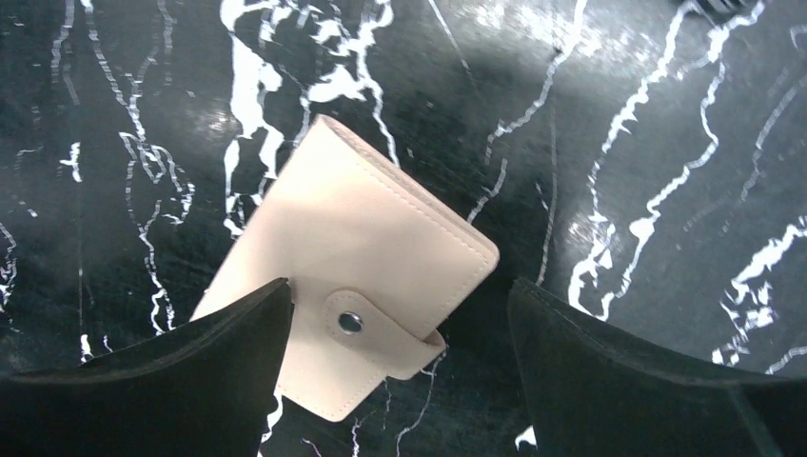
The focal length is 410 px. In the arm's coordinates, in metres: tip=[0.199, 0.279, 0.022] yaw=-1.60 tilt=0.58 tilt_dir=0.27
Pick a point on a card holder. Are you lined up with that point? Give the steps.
Card holder: pixel (382, 259)
Spot straight below the gripper: (399, 285)
Error right in the picture: about -0.003 m
Error up in the picture: about 0.014 m
Picture right, in the arm's axes = (cos(yaw), sin(yaw)) = (cos(-1.60), sin(-1.60)) = (-0.029, -1.000)
Picture up, in the arm's axes = (-sin(yaw), cos(yaw)) = (1.000, -0.029)
Move = error right * picture right + error up * picture up = -0.003 * (-0.029, -1.000) + 0.014 * (1.000, -0.029) = (0.014, 0.003) m
New position = tip + move = (0.199, 0.279) + (0.014, 0.003) = (0.213, 0.282) m
Distance to move = sqrt(0.014^2 + 0.003^2) = 0.014 m
Lined up (within 0.02 m)? 0.014 < 0.02, so yes
